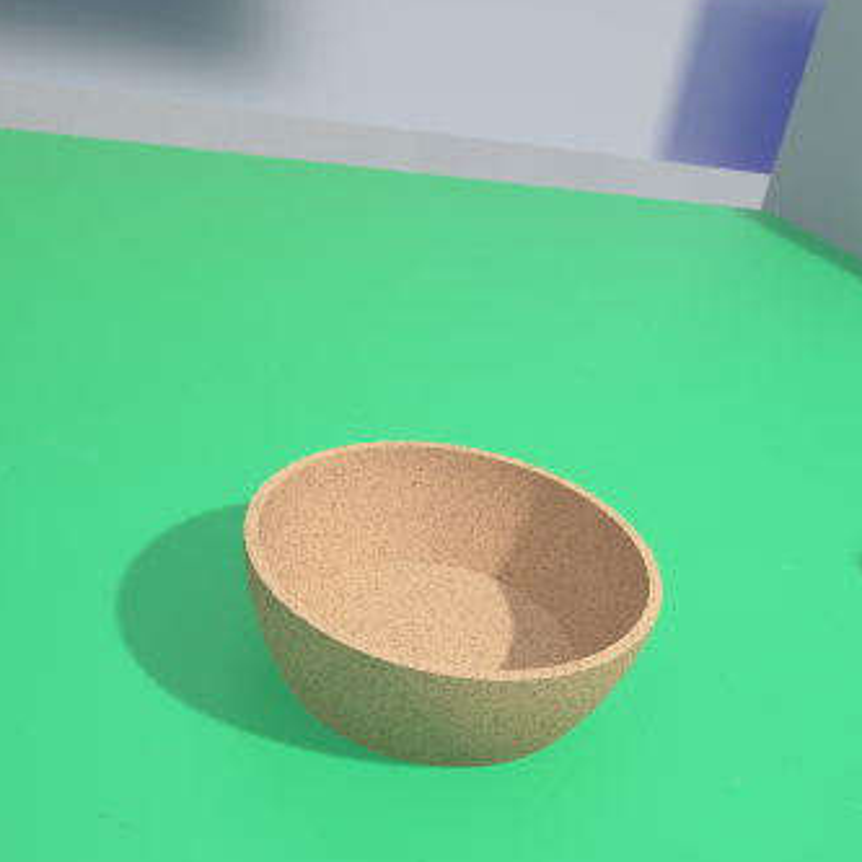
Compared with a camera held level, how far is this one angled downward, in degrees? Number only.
26
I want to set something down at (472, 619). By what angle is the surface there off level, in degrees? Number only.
0
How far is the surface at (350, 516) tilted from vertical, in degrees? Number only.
18
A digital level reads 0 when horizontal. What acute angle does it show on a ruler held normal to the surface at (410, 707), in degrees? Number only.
13
